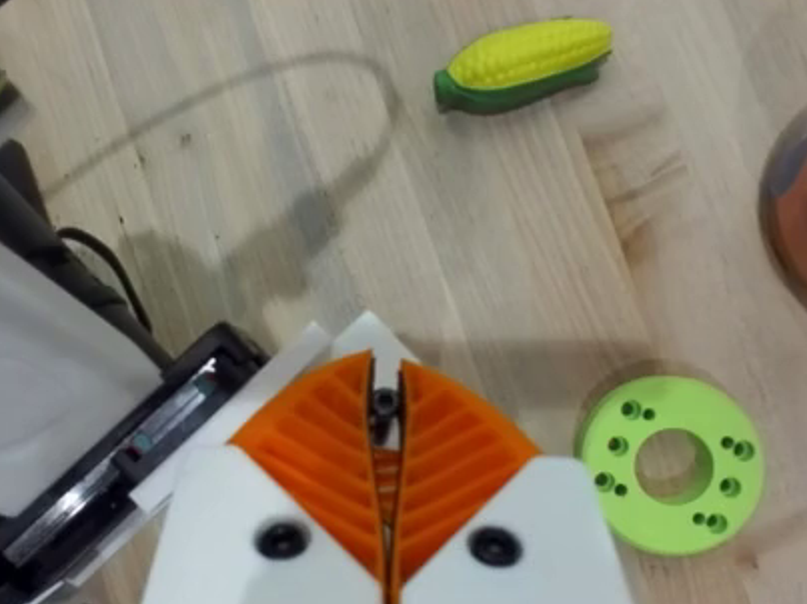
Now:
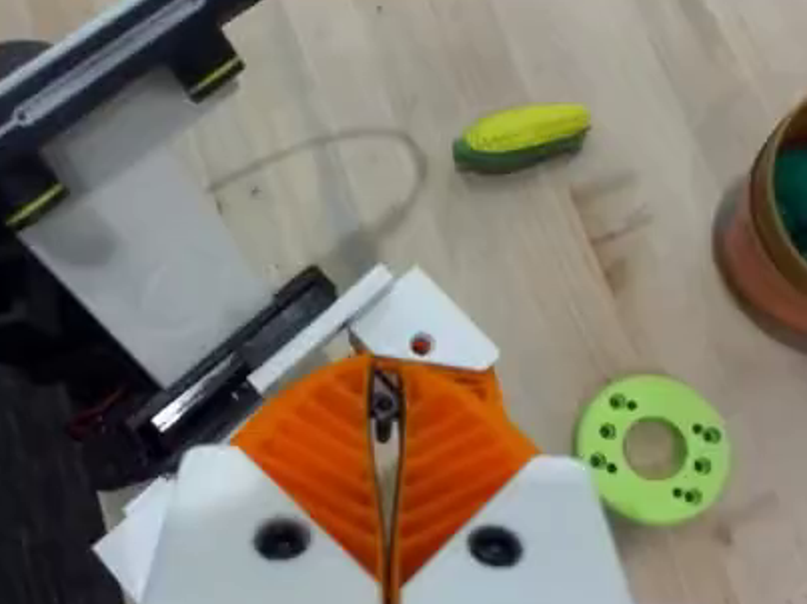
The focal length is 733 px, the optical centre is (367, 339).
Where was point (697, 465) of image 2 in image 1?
[724, 485]
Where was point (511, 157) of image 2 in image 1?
[508, 91]
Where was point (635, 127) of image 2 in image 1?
[670, 48]
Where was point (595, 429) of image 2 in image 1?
[603, 442]
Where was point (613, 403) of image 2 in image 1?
[626, 410]
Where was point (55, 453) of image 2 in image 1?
hidden
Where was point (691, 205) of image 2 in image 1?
[736, 154]
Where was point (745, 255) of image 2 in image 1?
[806, 232]
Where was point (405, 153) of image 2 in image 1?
[373, 85]
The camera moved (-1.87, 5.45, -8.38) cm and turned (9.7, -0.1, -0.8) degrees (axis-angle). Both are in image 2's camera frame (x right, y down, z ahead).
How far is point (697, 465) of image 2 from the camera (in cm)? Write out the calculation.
Match in image 1: (724, 485)
Lens distortion: small
With the camera's turn undone = (724, 485) rotated by (-9.7, 0.1, 0.8) degrees = (741, 625)
Shift in y = 625 - 465 = 160 px
Pixels from centre = 625 - 339 = 286 px
Depth = (focal length × move down - pixels from centre × move ahead) / shift = (733 × 5.45 - 286 × (-8.38)) / 160 = (3994.85 - (-2396.68)) / 160 = 6391.53 / 160 = 39.9 cm
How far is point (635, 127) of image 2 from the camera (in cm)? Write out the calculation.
Match in image 1: (670, 48)
Lens distortion: small
With the camera's turn undone = (670, 48) rotated by (-9.7, 0.1, 0.8) degrees = (659, 188)
Shift in y = 188 - 127 = 61 px
Pixels from centre = 188 - 339 = -151 px
Depth = (focal length × move down - pixels from centre × move ahead) / shift = (733 × 5.45 - (-151) × (-8.38)) / 61 = (3994.85 - 1265.38) / 61 = 2729.47 / 61 = 44.7 cm
